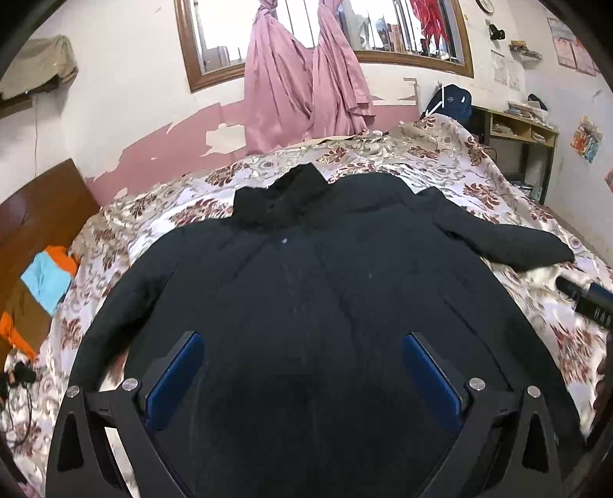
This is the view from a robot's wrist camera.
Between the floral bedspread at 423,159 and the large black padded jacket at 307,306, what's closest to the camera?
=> The large black padded jacket sits closer.
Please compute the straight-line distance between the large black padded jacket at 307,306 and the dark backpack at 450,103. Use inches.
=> Best guess: 53.1 in.
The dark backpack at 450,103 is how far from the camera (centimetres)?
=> Roughly 95.0 cm.
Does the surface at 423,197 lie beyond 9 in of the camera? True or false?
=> True.
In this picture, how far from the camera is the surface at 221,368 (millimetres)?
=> Looks like 233 mm.
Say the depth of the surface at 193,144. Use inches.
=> 42.9 in, roughly.
